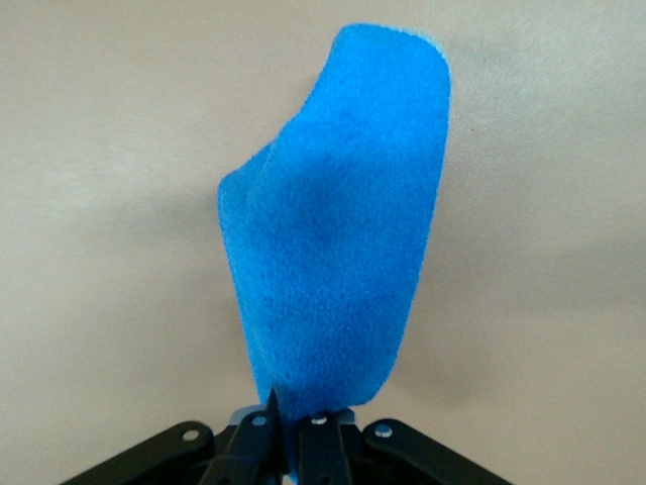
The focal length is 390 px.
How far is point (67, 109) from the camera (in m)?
0.248
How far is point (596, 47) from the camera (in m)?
0.192
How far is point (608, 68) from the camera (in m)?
0.193
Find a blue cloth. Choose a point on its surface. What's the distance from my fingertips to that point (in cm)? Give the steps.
Where the fingertips would meet: pixel (299, 386), depth: about 16.4 cm
Blue cloth: pixel (326, 214), depth: about 12.2 cm
Ahead = object depth - fingertip depth = 12.2 - 16.4 = -4.2 cm
Right of the fingertips: about 1.1 cm
Down from the fingertips: about -6.9 cm
Straight-line distance = sqrt(ahead^2 + right^2 + down^2) = sqrt((-4.2)^2 + 1.1^2 + (-6.9)^2) = 8.2 cm
